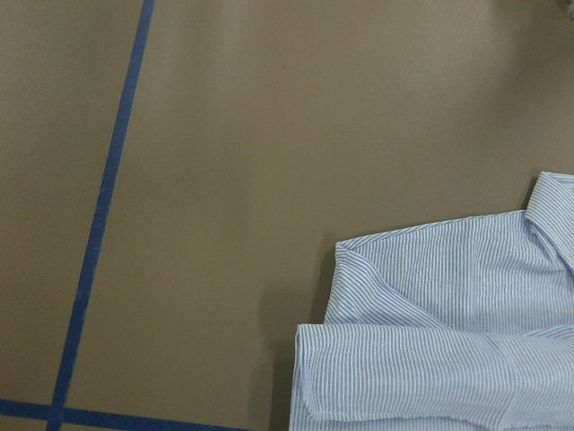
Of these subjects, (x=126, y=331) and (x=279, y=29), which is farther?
(x=279, y=29)

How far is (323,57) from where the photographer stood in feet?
1.15

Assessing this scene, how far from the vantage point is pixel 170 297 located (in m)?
0.30

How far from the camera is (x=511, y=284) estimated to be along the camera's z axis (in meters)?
0.32

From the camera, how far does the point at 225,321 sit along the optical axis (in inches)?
11.85

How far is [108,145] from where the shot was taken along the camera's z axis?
1.058 feet

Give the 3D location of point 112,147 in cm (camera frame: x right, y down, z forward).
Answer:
(-13.5, -5.4, 32.3)

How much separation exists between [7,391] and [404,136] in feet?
1.13

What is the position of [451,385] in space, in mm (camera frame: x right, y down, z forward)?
(103, 105, 262)

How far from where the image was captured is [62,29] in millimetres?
340

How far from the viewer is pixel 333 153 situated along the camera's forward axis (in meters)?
0.33

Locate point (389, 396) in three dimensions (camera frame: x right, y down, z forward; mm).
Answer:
(64, 111, 259)

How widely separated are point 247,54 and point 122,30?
0.10 m

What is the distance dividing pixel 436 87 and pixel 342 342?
0.743ft

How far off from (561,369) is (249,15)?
0.35 metres

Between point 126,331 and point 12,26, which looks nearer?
point 126,331

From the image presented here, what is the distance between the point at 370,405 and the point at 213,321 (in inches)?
4.76

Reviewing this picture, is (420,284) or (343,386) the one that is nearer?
(343,386)

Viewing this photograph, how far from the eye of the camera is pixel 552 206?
332mm

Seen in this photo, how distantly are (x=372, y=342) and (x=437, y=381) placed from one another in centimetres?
4.5

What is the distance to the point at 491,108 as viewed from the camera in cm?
35.0

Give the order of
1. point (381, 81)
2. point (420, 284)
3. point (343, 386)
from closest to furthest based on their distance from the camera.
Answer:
point (343, 386)
point (420, 284)
point (381, 81)

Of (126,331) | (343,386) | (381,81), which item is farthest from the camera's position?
(381,81)
